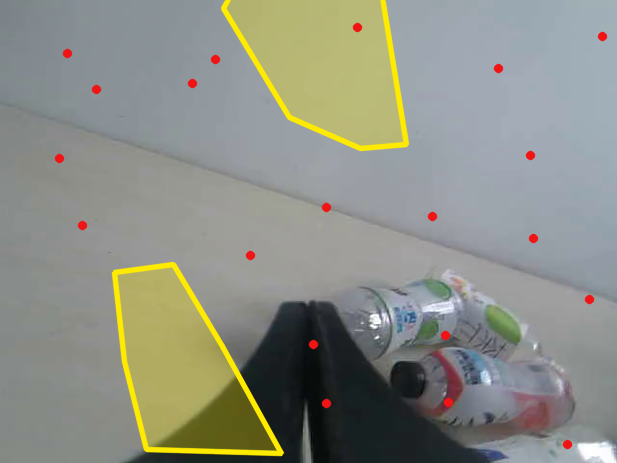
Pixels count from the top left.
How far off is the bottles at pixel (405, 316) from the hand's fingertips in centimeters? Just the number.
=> 35.7
